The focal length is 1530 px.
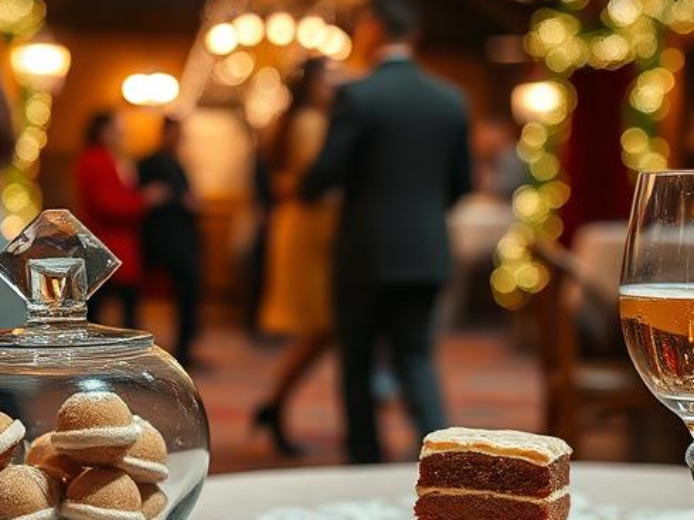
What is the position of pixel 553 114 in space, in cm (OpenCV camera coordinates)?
(163, -116, 1210)

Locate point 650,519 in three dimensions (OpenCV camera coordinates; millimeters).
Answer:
(227, 193, 1145)

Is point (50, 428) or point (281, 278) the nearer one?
point (50, 428)

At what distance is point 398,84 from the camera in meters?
4.36

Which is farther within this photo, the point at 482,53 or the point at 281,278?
the point at 482,53

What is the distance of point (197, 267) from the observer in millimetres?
8121

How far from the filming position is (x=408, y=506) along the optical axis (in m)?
1.19

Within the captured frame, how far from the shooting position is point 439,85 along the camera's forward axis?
4.44 m

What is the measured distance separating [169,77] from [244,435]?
833cm

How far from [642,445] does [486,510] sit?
12.6 ft

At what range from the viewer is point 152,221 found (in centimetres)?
817

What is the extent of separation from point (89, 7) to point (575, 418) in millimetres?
12539

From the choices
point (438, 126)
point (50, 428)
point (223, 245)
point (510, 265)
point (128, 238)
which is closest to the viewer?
point (50, 428)

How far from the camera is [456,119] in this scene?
443 centimetres

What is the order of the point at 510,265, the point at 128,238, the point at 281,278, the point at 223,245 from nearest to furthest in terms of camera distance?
the point at 281,278
the point at 128,238
the point at 510,265
the point at 223,245

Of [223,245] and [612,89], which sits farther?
[223,245]

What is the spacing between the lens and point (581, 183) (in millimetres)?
12458

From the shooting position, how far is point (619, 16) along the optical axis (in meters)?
11.6

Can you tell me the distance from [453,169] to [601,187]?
8.08 m

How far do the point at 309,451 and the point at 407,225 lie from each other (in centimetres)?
169

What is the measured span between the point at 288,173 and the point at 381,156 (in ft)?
6.00

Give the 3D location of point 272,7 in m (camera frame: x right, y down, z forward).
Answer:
(-0.41, -1.38, 8.36)

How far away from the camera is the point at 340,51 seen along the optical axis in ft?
31.7
